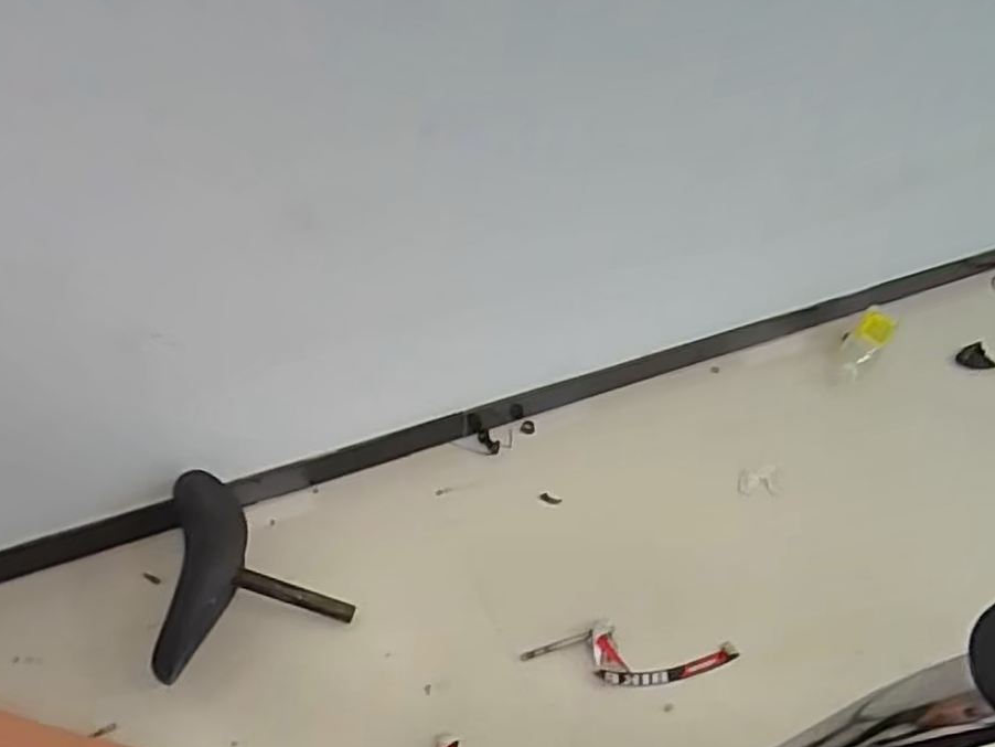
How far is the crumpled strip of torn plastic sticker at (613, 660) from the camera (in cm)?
85.9
